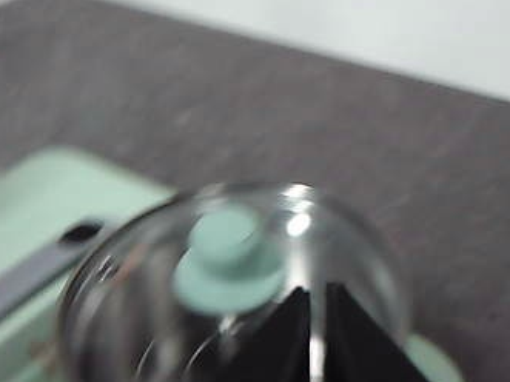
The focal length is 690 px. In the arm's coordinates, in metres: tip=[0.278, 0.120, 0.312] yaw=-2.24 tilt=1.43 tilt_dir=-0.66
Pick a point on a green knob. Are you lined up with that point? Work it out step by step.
Green knob: pixel (227, 245)
Going straight down, the gripper lands: below the picture
Gap right in the picture ≈ -0.042 m
Gap up in the picture ≈ 0.139 m
Picture right, in the arm's axes = (cos(yaw), sin(yaw)) = (cos(-2.24), sin(-2.24)) = (-0.620, -0.784)
Picture up, in the arm's axes = (-sin(yaw), cos(yaw)) = (0.784, -0.620)
Move = gap right · picture right + gap up · picture up = -0.042 · (-0.620, -0.784) + 0.139 · (0.784, -0.620) = (0.135, -0.053) m
Goal = tip + move = (0.278, 0.120) + (0.135, -0.053) = (0.413, 0.067) m
Distance to move = √(0.135² + (-0.053)²) = 0.145 m
Lined up (within 0.02 m)? 0.145 ≥ 0.02, so no
